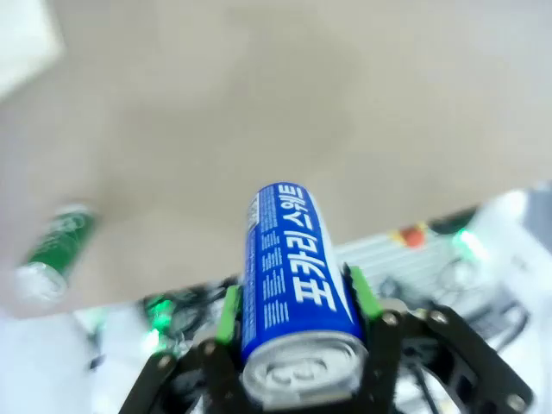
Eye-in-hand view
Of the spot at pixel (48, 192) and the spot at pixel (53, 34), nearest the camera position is the spot at pixel (53, 34).
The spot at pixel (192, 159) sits 33.7 cm from the camera.
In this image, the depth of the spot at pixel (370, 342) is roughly 9.2 cm.
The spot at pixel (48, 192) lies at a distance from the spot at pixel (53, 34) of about 20.3 cm.
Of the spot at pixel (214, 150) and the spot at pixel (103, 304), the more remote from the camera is the spot at pixel (103, 304).
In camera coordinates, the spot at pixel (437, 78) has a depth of 31.4 cm.
